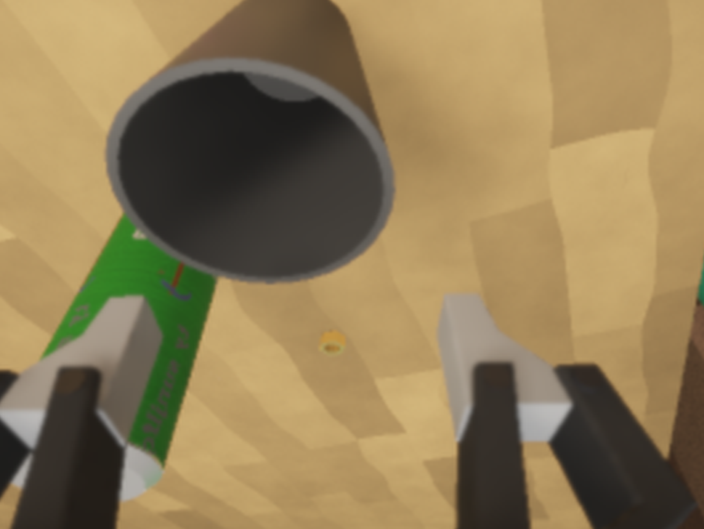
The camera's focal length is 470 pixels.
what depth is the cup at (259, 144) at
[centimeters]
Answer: Roughly 18.0 cm.
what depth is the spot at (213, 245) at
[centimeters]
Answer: Roughly 14.9 cm.
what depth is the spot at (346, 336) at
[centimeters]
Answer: Roughly 34.5 cm.
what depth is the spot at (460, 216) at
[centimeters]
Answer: Roughly 25.8 cm.
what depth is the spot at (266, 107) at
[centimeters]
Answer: Roughly 19.3 cm.
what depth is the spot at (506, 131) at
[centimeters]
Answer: Roughly 21.6 cm.
